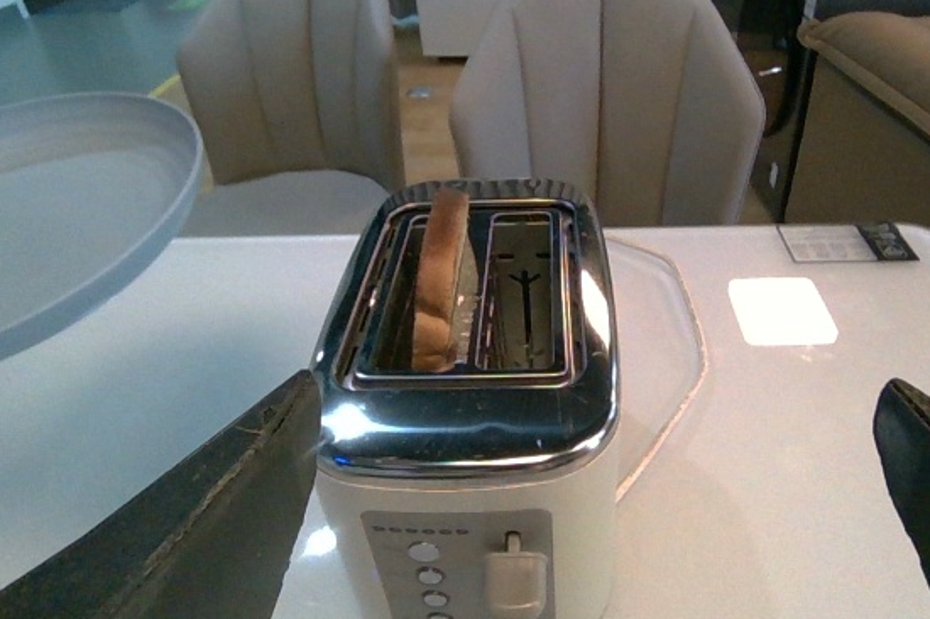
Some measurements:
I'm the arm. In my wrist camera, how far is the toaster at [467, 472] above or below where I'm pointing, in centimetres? Down: 14.8 cm
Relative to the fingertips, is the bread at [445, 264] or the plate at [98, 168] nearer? The bread
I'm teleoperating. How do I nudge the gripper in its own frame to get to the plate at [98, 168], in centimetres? Left: 26.3 cm, then down: 8.3 cm, then forward: 27.8 cm
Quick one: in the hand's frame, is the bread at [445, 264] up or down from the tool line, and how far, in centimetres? Down: 10.8 cm
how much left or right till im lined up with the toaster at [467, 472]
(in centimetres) Left: 3.8 cm
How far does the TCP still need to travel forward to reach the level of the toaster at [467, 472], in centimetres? 11.6 cm
